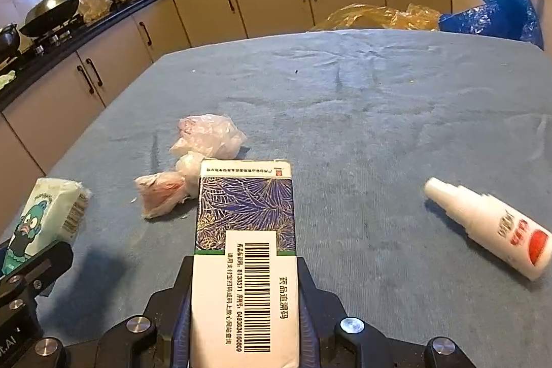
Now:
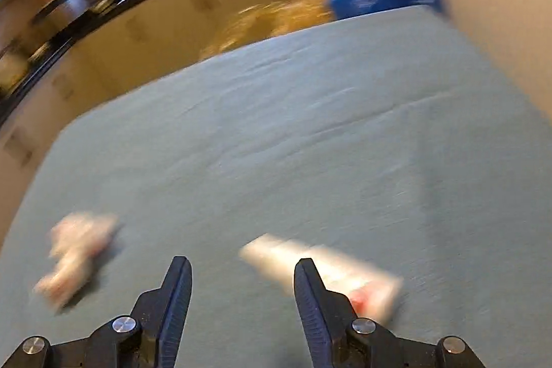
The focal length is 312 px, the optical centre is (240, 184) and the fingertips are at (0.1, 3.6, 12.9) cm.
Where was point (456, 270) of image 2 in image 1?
out of view
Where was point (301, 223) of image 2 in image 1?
[462, 178]
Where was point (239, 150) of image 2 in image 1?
[389, 108]
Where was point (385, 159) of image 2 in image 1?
[521, 150]
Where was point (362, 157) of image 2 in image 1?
[504, 142]
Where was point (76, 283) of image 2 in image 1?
[186, 192]
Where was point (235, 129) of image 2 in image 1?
[382, 90]
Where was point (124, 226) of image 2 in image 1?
[256, 146]
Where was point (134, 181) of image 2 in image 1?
[264, 110]
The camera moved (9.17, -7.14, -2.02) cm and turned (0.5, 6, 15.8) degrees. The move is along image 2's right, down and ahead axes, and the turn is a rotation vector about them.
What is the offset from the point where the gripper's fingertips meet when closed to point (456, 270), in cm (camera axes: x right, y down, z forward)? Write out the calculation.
Match in image 1: out of view, so can't triangulate
Estimated depth ≈ 15.5 cm
Right of the camera ≈ 13.5 cm
Down from the camera ≈ 5.4 cm
Offset = (right, down, depth) − fingertips = (13.5, 5.4, 15.5) − (0.1, 3.6, 12.9) = (13.4, 1.8, 2.6) cm
Between the fingers? no
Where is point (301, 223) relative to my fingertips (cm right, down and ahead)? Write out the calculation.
Match in image 1: (462, 178)
Lens distortion: too large to triangulate
Estimated depth ≈ 22.6 cm
Right of the camera = (x − centre x) × depth ÷ focal length = (301 − 240) × 22.6 ÷ 312 = 4.4 cm
Down from the camera = (y − centre y) × depth ÷ focal length = (223 − 184) × 22.6 ÷ 312 = 2.8 cm
Offset = (right, down, depth) − fingertips = (4.4, 2.8, 22.6) − (0.1, 3.6, 12.9) = (4.3, -0.8, 9.7) cm
Between the fingers? no
